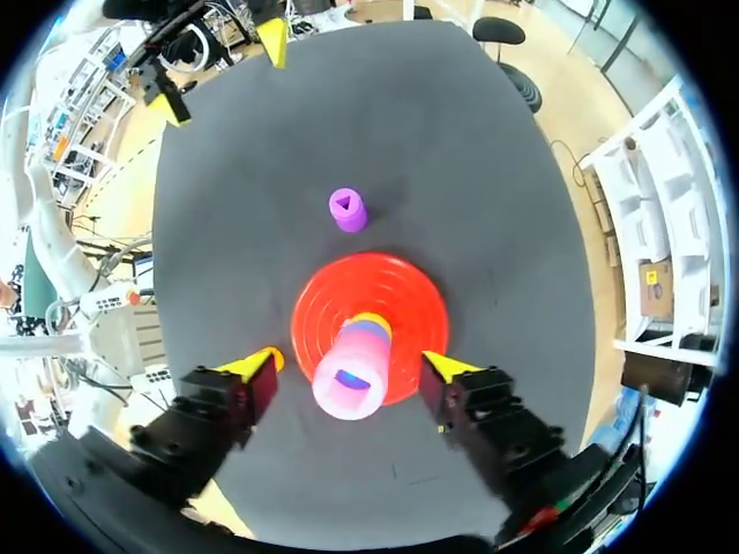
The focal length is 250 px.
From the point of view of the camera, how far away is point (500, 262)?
0.823 ft

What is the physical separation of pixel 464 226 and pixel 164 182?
498 millimetres

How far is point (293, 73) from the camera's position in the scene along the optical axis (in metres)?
0.312

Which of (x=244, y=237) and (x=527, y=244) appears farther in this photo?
(x=244, y=237)

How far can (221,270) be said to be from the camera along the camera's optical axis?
11.64 inches

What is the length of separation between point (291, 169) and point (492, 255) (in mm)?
272

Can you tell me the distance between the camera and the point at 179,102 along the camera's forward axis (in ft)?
0.404

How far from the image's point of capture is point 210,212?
0.306 meters

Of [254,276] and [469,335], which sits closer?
[469,335]

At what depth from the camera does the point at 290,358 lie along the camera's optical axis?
0.274 m

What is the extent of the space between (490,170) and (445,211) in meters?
0.091

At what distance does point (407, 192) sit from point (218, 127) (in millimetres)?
338

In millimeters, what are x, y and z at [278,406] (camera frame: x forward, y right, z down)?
(270, -99, 178)

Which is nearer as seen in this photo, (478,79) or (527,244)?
(527,244)

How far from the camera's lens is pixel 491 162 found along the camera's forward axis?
0.853 feet

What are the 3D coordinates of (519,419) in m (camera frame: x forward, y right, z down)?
(0.054, 0.053, 0.049)

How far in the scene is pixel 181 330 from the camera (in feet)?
0.979

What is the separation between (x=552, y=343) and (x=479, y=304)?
131 mm

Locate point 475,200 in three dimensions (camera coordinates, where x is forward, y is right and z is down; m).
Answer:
(0.260, 0.143, -0.083)

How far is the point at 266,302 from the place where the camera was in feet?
0.929
